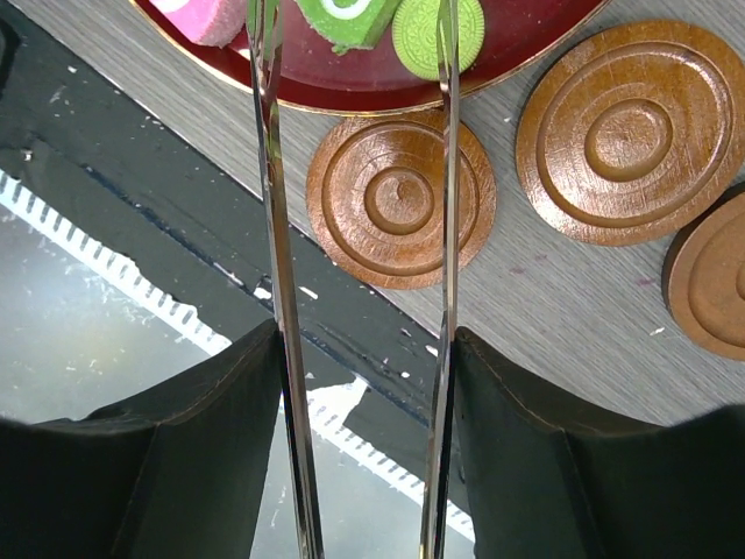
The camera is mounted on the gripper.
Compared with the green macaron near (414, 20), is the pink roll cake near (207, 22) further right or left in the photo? Left
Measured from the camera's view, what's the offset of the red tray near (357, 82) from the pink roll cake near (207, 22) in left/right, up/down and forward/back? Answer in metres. 0.069 m right, 0.015 m down, 0.031 m forward
